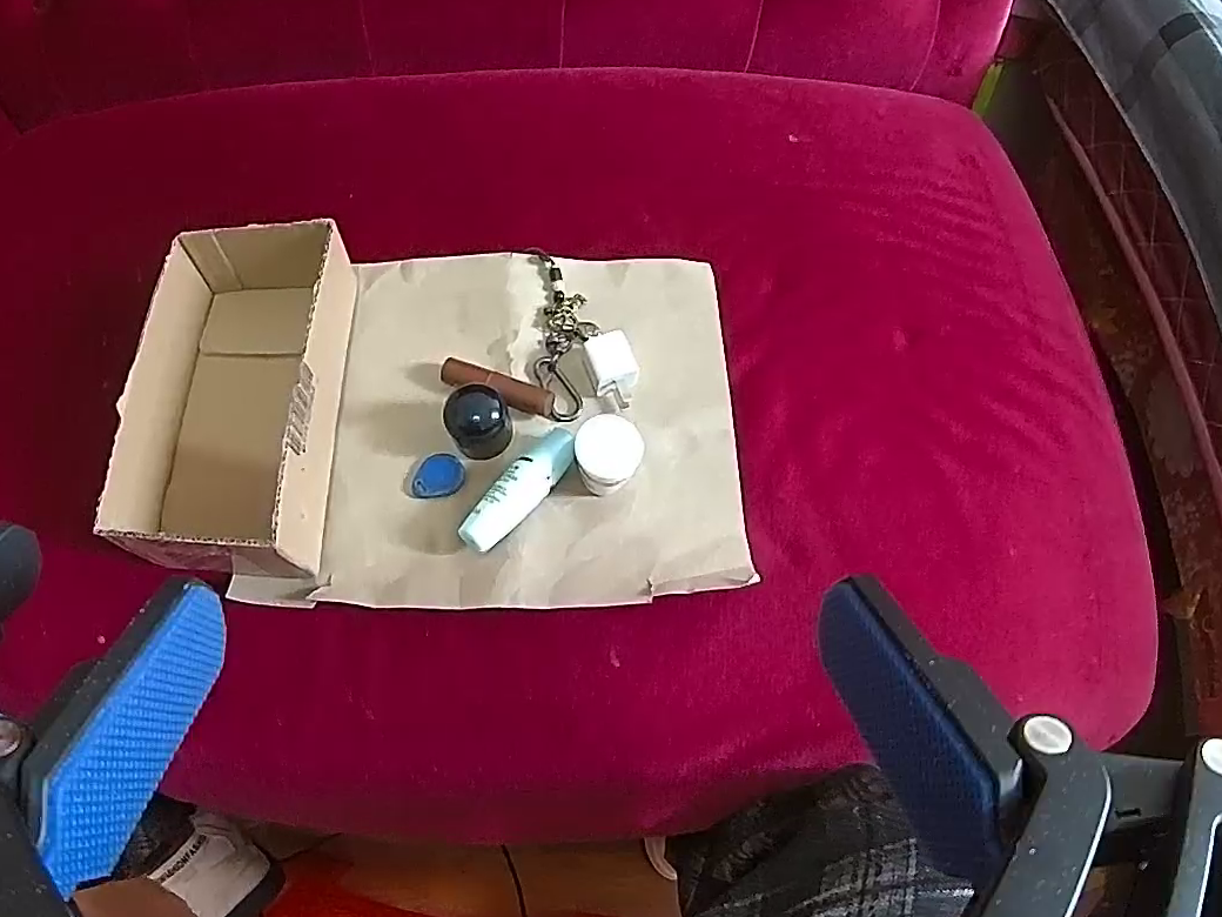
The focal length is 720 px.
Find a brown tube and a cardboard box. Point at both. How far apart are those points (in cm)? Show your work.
Brown tube: at (517, 392), depth ≈ 43.9 cm
Cardboard box: at (223, 446), depth ≈ 43.2 cm
Offset in the image plane ≈ 19.2 cm
Depth offset = 43.9 − 43.2 = 0.7 cm
Distance = √(offset in the image plane² + depth offset²) = √(19.2² + 0.7²) = 19.2 cm
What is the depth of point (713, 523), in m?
0.406
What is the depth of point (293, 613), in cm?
38.6
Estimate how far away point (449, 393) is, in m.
0.456
